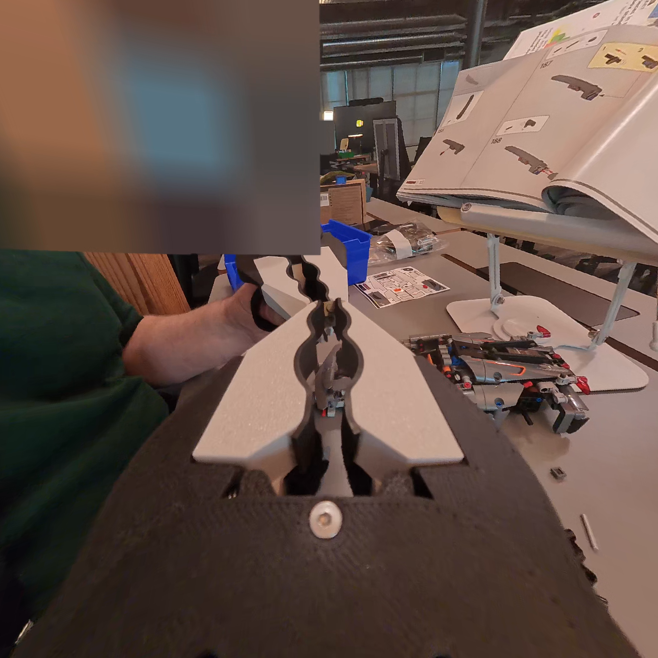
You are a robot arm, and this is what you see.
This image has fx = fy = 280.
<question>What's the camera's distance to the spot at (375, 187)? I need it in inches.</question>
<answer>Around 158.3 in.</answer>
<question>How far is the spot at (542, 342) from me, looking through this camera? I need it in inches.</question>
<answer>Around 14.9 in.</answer>
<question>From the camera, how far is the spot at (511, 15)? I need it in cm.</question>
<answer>Around 481.5 cm.</answer>
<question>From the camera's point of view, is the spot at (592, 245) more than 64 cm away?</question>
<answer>No.</answer>
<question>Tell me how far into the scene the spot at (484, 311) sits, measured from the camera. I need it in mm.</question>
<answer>Around 466 mm.</answer>
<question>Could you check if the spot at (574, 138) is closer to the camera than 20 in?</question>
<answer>Yes.</answer>
